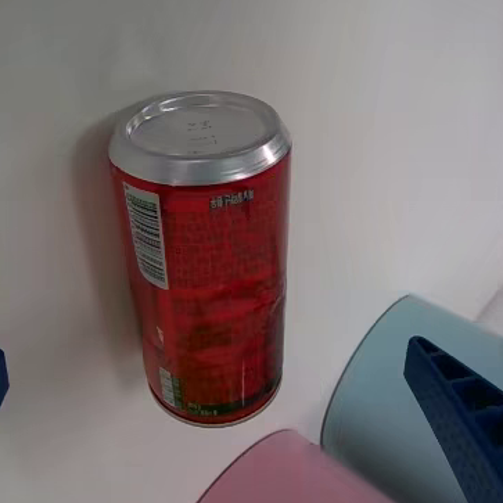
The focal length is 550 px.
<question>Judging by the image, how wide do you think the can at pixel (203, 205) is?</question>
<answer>about 0.048 metres</answer>
